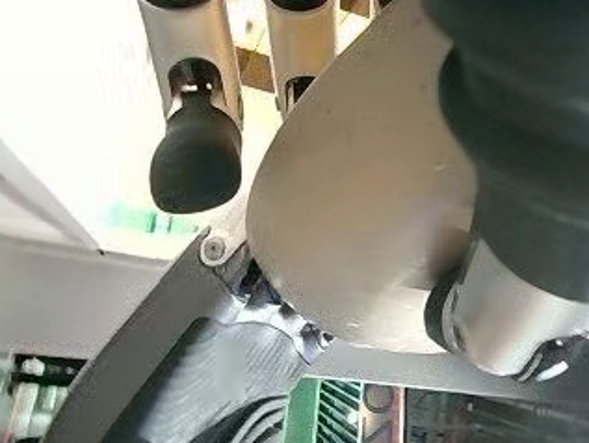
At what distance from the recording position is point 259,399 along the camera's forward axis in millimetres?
163

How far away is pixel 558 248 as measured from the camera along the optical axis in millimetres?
68

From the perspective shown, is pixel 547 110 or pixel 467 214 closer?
pixel 547 110

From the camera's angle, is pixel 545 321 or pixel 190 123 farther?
pixel 190 123

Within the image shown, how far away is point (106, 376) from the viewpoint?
0.478ft

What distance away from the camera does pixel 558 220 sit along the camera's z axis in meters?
0.065

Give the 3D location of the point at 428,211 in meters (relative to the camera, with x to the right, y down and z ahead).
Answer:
(0.023, -0.002, 0.099)

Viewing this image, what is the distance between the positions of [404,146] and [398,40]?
0.017m

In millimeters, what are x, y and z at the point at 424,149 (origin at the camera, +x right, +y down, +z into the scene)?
(21, -12, 94)

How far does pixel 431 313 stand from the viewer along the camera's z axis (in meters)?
0.113

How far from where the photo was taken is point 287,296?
12.4 cm

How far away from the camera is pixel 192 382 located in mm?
144

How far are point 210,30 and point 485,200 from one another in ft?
0.217

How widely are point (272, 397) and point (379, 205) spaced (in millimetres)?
88

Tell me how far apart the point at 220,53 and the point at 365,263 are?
5.1 cm

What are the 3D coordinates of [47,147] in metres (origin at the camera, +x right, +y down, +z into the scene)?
(-0.237, -0.071, 0.592)

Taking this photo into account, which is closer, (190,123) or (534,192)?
(534,192)

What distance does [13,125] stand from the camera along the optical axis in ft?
1.624

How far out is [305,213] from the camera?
11.2cm

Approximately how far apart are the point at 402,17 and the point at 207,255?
8.3 cm
